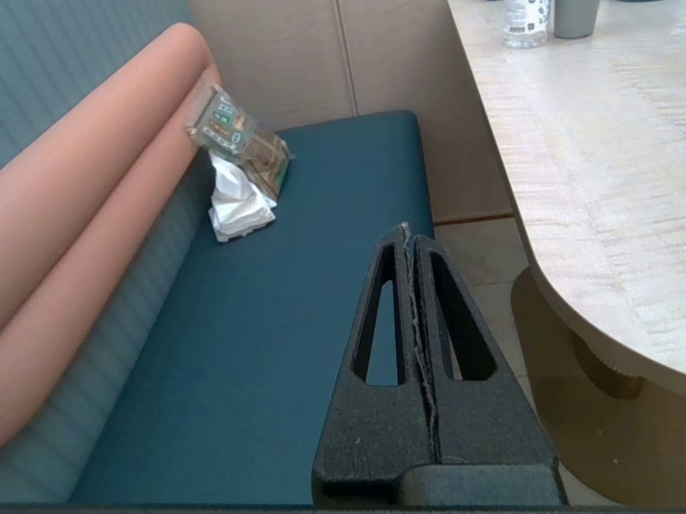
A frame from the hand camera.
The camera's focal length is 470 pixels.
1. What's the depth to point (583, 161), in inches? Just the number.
18.8
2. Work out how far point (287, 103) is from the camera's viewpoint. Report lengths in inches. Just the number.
62.1
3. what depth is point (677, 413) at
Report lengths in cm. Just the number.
98.6
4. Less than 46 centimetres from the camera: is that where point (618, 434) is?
No
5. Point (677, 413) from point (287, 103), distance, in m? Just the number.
1.402
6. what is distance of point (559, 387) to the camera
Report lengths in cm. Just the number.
109.9
